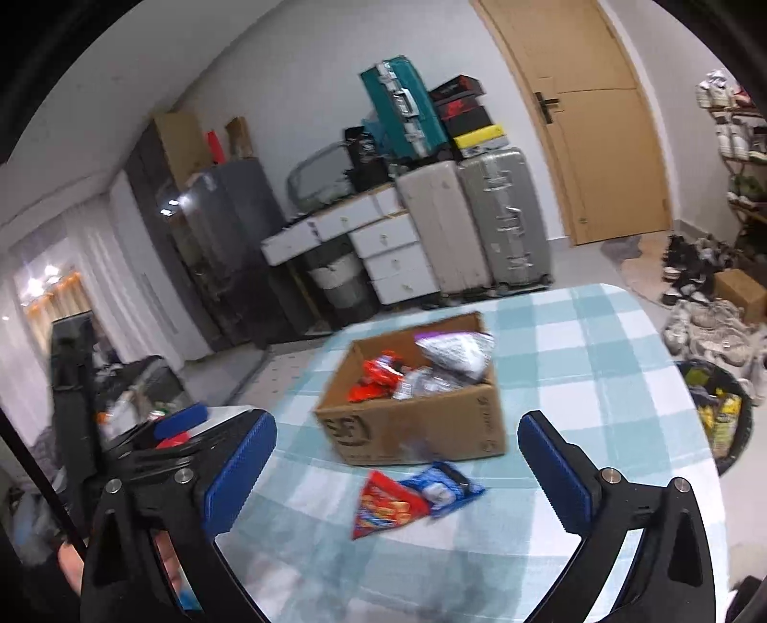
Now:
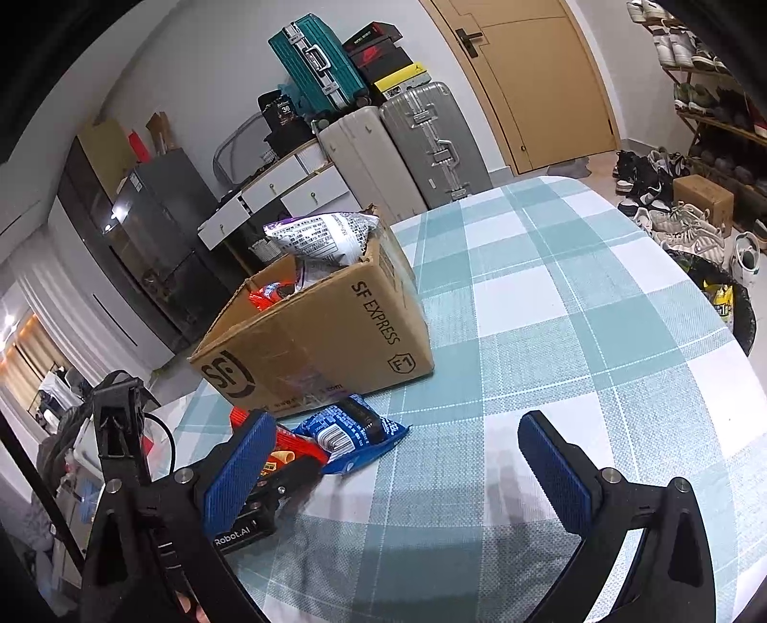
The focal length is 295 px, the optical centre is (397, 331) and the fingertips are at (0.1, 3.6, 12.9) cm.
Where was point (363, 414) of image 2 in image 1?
[458, 477]
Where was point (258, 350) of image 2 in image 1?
[387, 421]
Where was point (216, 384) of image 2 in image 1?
[331, 433]
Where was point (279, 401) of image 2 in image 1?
[384, 455]
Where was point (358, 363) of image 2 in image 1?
[458, 441]
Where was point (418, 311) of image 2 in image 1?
[500, 406]
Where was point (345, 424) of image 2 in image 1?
[448, 484]
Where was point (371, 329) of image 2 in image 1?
[478, 424]
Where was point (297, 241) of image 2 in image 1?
[440, 354]
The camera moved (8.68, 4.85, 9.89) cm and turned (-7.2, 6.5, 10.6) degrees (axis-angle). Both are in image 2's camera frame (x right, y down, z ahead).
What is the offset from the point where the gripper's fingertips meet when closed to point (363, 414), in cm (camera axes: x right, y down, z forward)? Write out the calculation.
In image 1: (458, 477)
Lens distortion: too large to triangulate
Estimated depth ≈ 22.4 cm
Right of the camera ≈ -2.6 cm
Down from the camera ≈ 6.5 cm
From the fingertips = (right, down, depth) - fingertips = (-2.6, 6.5, 22.4) - (0.1, 3.6, 12.9) = (-2.7, 2.9, 9.5) cm
Between the fingers? no
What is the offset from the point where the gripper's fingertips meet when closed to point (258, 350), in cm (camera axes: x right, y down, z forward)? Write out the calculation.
In image 1: (387, 421)
Lens distortion: too large to triangulate
Estimated depth ≈ 23.2 cm
Right of the camera ≈ -11.9 cm
Down from the camera ≈ 1.6 cm
From the fingertips = (right, down, depth) - fingertips = (-11.9, 1.6, 23.2) - (0.1, 3.6, 12.9) = (-12.0, -2.0, 10.3) cm
Between the fingers? no
